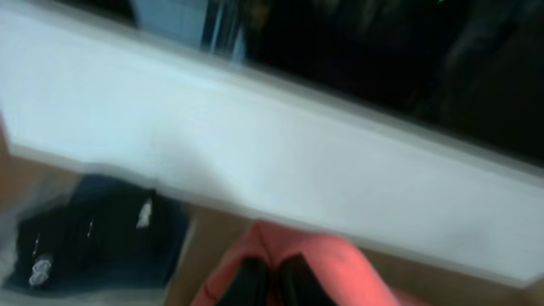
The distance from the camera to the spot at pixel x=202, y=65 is 21.5 inches.
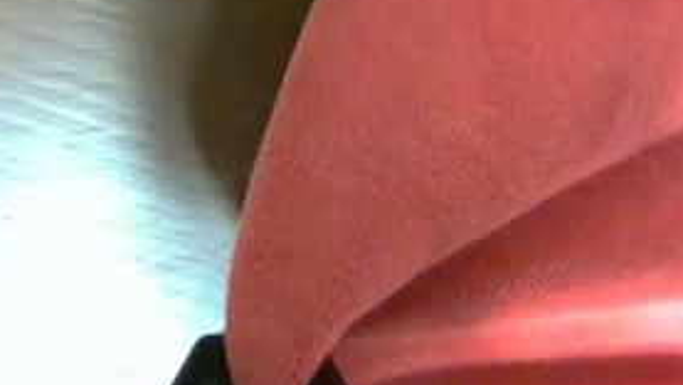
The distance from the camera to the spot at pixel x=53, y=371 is 6.5 inches.
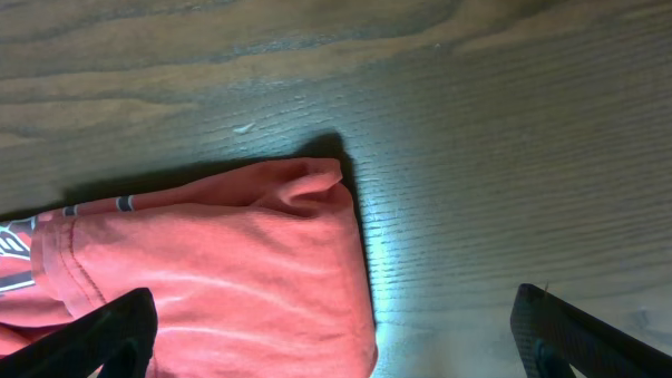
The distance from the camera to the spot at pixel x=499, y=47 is 7.0 inches.
